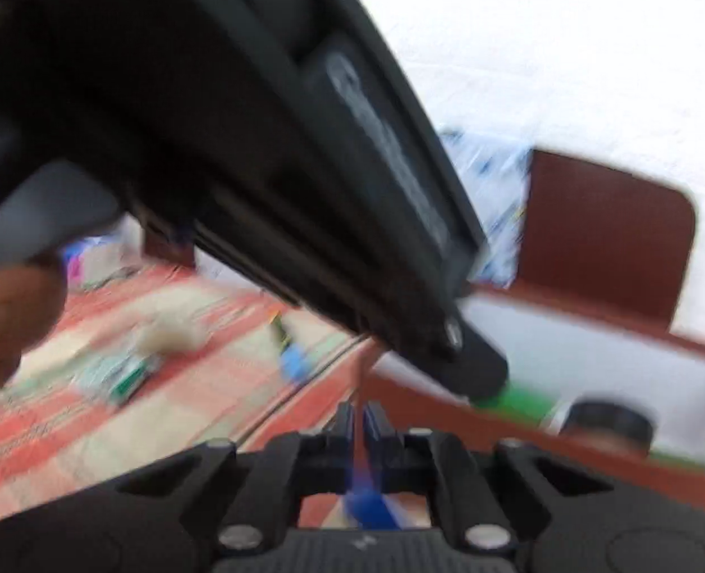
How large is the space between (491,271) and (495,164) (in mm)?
120

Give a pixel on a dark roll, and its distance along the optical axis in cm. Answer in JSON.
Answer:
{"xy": [609, 423], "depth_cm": 24.3}

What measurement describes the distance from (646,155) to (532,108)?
14.1 centimetres

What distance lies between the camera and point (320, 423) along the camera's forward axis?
31.7 centimetres

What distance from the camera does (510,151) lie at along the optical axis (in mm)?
417

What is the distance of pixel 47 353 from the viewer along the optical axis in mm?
362

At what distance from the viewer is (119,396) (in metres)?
0.308

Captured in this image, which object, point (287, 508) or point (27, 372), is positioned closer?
point (287, 508)

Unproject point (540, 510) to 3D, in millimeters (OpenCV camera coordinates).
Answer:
(32, 38, 59)

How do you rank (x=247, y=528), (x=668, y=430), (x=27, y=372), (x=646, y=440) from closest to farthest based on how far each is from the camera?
1. (x=247, y=528)
2. (x=646, y=440)
3. (x=668, y=430)
4. (x=27, y=372)

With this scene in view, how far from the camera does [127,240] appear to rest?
28.85 inches

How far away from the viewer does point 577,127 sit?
393 millimetres

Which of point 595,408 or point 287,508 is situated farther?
point 595,408

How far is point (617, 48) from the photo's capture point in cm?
34.4

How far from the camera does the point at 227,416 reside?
0.315 m

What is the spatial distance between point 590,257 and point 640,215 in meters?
0.075

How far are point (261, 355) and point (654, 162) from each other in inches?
18.79

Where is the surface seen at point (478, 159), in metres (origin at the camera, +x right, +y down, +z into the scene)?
(0.138, -0.142, 0.433)
